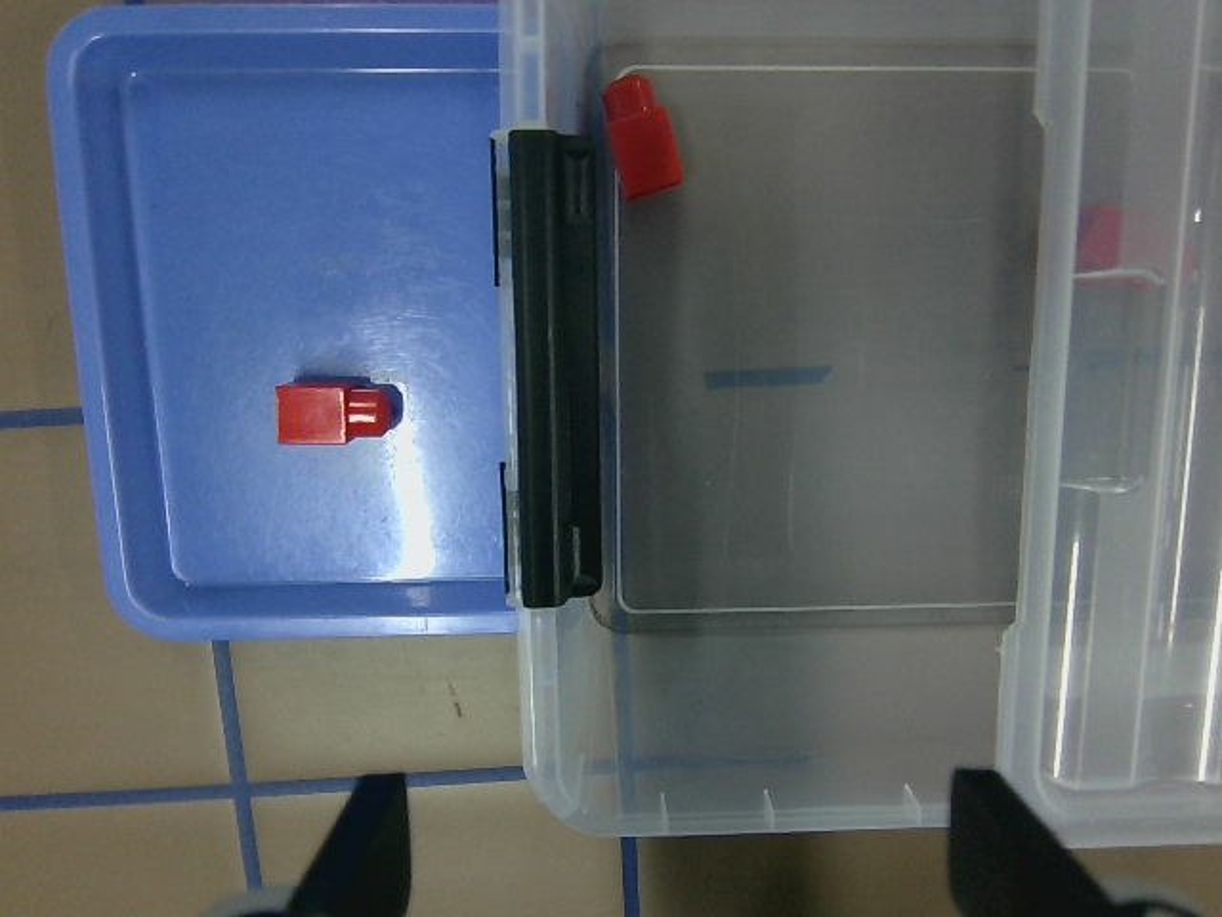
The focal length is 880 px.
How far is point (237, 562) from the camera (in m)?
0.521
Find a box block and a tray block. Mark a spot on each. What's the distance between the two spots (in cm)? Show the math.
Box block: pixel (644, 132), depth ~ 45.0 cm
Tray block: pixel (329, 411), depth ~ 47.8 cm
Offset across the image ~ 22.0 cm
Depth offset = 47.8 - 45.0 = 2.8 cm
Straight-line distance = sqrt(offset across the image**2 + depth offset**2) = sqrt(22.0**2 + 2.8**2) = 22.2 cm
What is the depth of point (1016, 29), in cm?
47.7
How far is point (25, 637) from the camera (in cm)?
52.6
